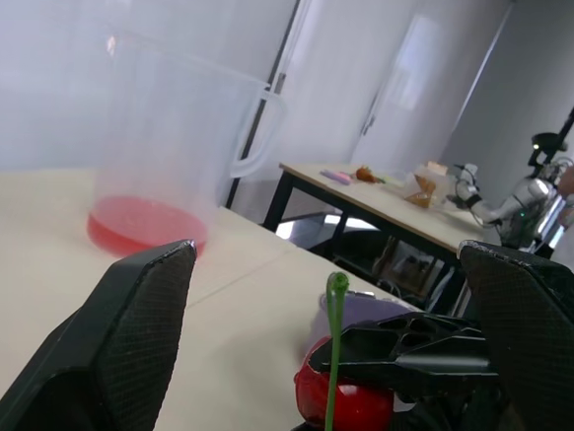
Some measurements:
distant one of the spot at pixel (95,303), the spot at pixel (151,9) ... The spot at pixel (151,9)
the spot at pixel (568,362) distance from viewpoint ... 6cm
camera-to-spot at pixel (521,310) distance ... 7cm
